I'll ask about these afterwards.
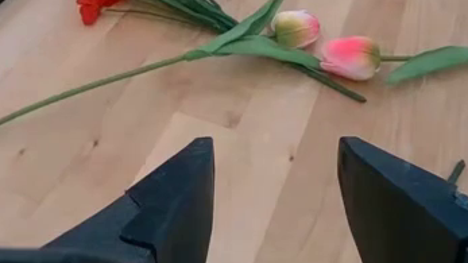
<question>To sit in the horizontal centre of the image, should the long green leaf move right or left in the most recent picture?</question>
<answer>left</answer>
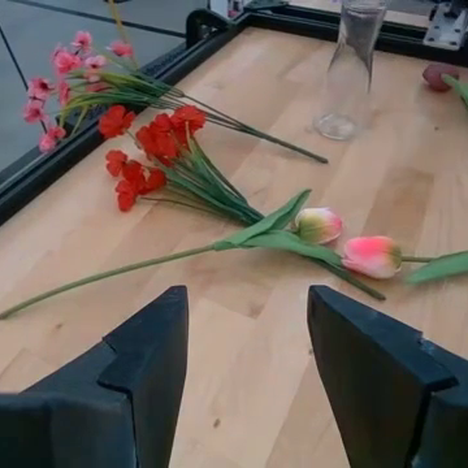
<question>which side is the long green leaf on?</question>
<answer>right</answer>
